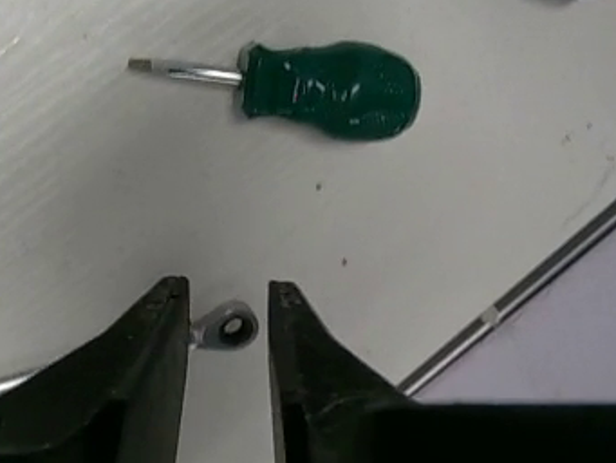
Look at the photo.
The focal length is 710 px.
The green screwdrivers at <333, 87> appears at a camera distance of 23.2 centimeters.
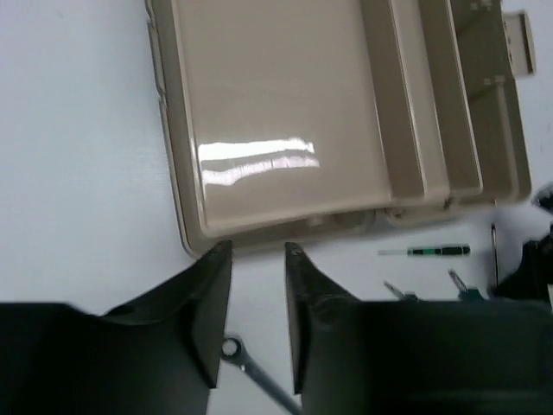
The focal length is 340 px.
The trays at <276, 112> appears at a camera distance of 27.6 centimeters.
